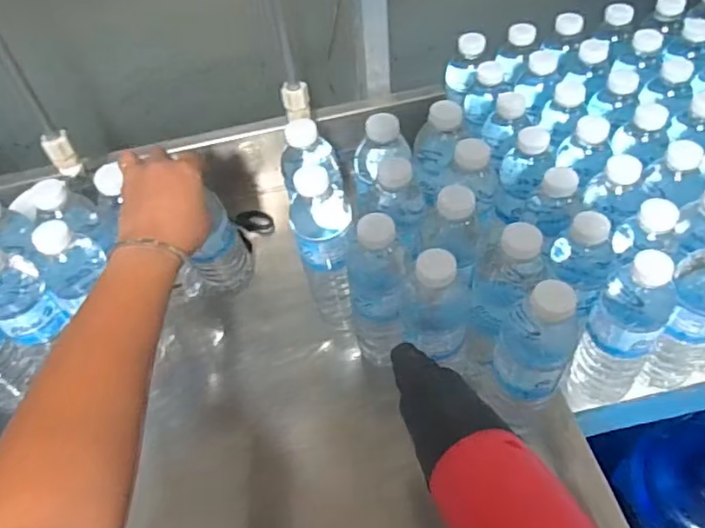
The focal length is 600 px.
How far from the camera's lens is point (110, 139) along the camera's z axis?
30.57 inches

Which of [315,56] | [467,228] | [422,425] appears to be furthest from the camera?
[315,56]

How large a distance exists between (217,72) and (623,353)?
0.597 metres

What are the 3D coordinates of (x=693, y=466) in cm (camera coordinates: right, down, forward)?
(56.0, 33.4, 97.9)

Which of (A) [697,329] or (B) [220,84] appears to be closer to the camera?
(A) [697,329]

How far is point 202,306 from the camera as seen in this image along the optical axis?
696 mm

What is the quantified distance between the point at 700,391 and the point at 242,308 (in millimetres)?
513

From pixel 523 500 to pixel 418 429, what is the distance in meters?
0.087

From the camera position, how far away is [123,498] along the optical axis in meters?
0.326

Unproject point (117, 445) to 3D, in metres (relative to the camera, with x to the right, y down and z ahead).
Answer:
(-0.131, 0.101, 0.333)

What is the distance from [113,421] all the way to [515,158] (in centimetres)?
45.7

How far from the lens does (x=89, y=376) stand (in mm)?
339

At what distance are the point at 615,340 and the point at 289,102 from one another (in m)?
0.392

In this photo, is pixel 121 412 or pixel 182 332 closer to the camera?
pixel 121 412

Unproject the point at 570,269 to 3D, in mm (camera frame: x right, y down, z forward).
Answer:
(203, 5, 554)

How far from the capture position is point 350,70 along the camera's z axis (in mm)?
801

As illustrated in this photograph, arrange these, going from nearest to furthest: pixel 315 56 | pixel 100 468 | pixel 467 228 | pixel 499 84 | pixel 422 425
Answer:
1. pixel 100 468
2. pixel 422 425
3. pixel 467 228
4. pixel 499 84
5. pixel 315 56

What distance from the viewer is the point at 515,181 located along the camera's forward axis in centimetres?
61.9

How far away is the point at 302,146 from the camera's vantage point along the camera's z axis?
578 millimetres

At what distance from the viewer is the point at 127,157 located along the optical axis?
1.675ft

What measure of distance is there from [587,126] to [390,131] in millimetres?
207

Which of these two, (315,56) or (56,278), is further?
(315,56)

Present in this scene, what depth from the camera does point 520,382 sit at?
18.67 inches
